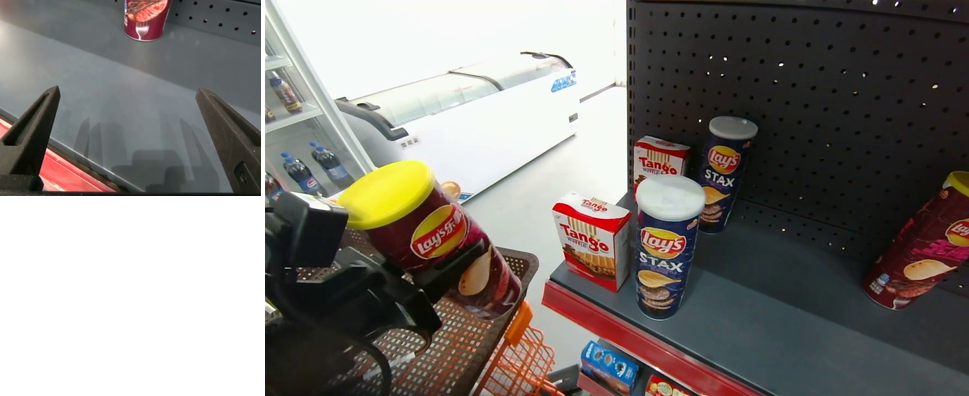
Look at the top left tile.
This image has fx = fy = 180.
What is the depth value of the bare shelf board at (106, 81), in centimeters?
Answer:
~24cm.
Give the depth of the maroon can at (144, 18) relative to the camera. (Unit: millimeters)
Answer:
~269mm.
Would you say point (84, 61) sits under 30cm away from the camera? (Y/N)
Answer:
Y.
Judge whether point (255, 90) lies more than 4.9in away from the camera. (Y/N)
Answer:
Y.
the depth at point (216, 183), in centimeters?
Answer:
~17cm.
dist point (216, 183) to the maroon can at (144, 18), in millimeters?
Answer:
~228mm.
